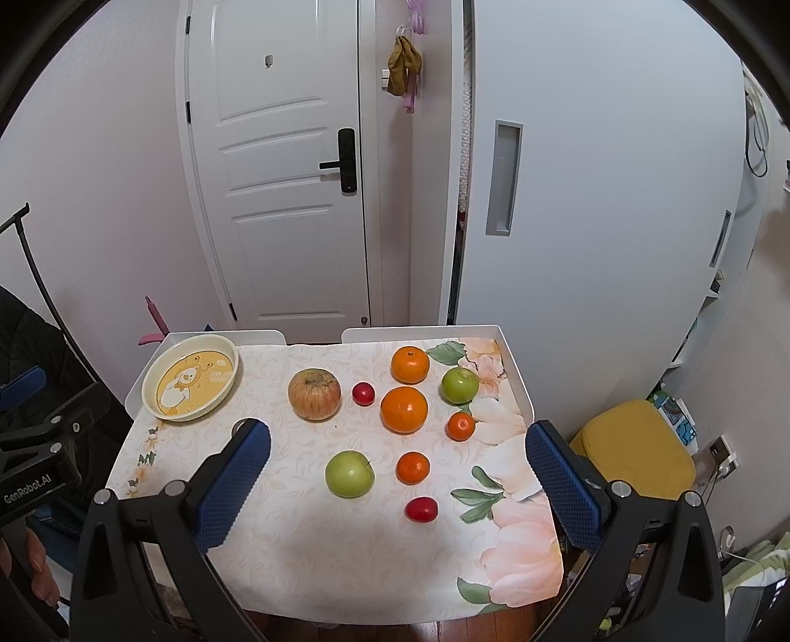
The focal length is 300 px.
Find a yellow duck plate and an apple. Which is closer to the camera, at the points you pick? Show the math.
Yellow duck plate: pixel (190, 377), depth ~ 45.0 cm
Apple: pixel (315, 394), depth ~ 37.0 cm
Comparison: 37.0 < 45.0
Answer: apple
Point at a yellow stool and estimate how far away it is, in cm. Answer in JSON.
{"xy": [636, 449], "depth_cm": 63.2}
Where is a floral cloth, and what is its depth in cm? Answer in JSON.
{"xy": [315, 542], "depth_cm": 27.1}
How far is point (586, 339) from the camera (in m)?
0.654
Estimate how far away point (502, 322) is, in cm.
60.4
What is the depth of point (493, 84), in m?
0.316
